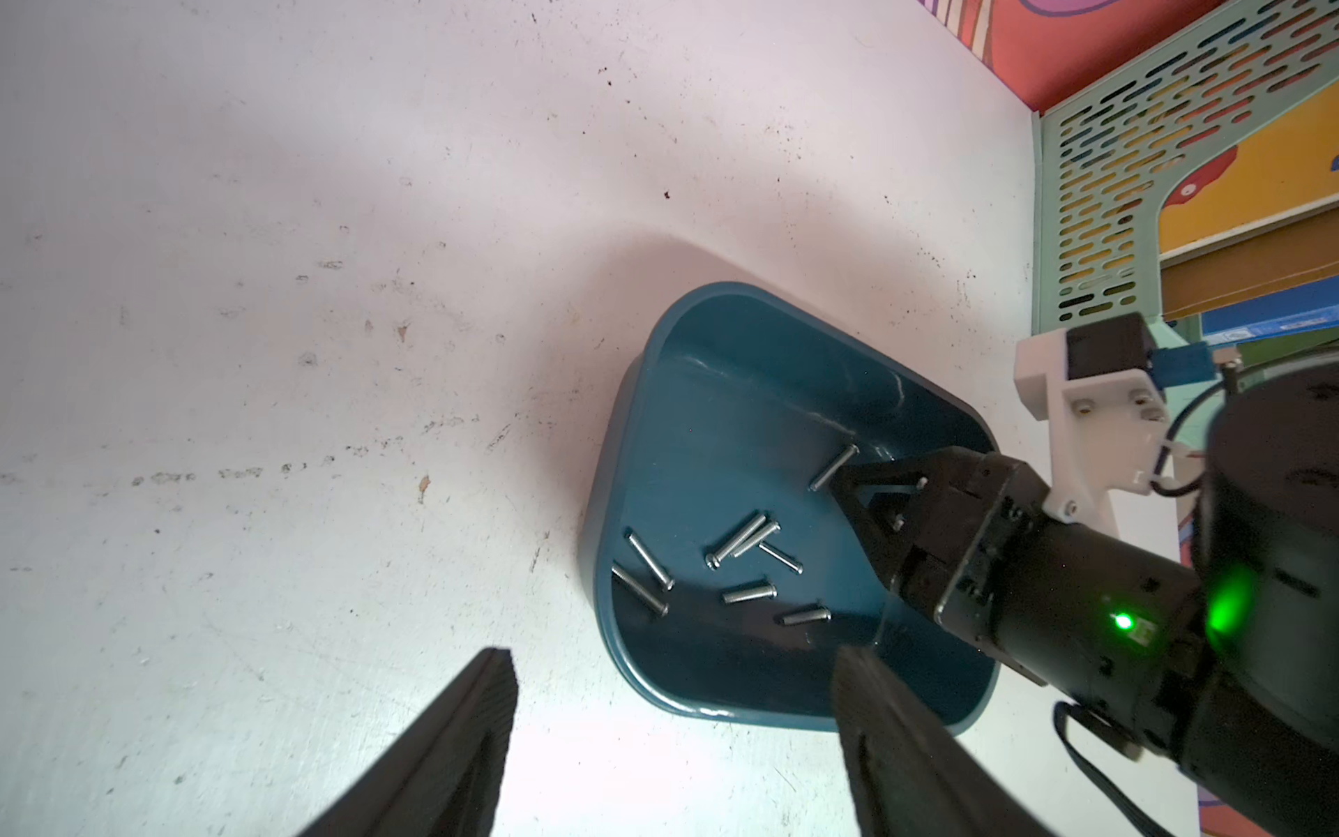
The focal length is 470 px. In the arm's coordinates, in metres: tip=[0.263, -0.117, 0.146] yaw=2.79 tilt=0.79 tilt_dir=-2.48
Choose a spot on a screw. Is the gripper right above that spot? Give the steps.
Screw: at (825, 475)
Going straight down, the gripper lands at: (531, 581)
Error right in the picture ≈ 0.178 m
Error up in the picture ≈ 0.047 m
Picture right, in the arm's axes = (cos(yaw), sin(yaw)) = (cos(2.79), sin(2.79)) = (-0.939, 0.344)
Picture up, in the arm's axes = (-sin(yaw), cos(yaw)) = (-0.344, -0.939)
Move = error right * picture right + error up * picture up = 0.178 * (-0.939, 0.344) + 0.047 * (-0.344, -0.939) = (-0.183, 0.017) m
New position = tip + move = (0.263, -0.117) + (-0.183, 0.017) = (0.080, -0.100) m
Length of the move = sqrt((-0.183)^2 + 0.017^2) = 0.184 m
Lined up (within 0.02 m)? 0.184 >= 0.02, so no
